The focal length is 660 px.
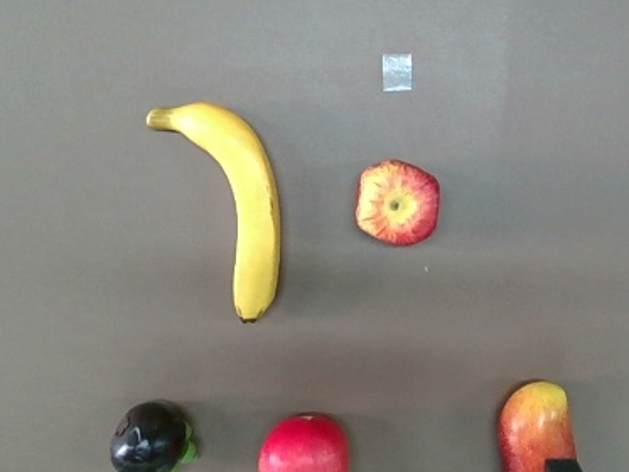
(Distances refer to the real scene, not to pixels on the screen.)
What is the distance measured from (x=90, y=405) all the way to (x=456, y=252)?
1.150 feet

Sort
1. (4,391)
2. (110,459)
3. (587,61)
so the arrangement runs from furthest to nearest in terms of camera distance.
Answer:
1. (4,391)
2. (110,459)
3. (587,61)

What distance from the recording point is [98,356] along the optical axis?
599mm

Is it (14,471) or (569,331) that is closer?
(569,331)

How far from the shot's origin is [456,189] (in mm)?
546

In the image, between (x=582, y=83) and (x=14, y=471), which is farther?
(x=14, y=471)

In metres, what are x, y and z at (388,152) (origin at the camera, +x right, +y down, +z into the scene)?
(0.063, -0.070, 0.548)

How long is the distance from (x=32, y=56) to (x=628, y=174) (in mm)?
507

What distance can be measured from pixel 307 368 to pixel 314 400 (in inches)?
1.18

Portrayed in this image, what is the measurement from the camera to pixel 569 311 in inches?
21.60

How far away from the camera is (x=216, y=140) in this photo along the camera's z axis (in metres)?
0.530

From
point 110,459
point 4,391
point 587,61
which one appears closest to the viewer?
point 587,61

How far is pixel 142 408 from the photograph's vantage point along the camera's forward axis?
57.4 cm

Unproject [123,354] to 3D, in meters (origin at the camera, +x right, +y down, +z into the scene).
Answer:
(-0.164, 0.104, 0.597)

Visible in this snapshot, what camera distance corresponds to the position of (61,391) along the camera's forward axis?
23.93 inches

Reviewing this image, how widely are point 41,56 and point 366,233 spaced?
30.6 centimetres

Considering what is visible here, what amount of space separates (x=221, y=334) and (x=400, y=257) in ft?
0.558

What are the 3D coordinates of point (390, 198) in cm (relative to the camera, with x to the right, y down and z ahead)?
(5.9, -2.9, 49.6)

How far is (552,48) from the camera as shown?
1.708 ft

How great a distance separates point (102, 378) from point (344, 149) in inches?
11.59

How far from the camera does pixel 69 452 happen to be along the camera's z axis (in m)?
0.615

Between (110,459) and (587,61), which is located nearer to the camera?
(587,61)

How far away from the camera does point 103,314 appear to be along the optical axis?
59.4 cm
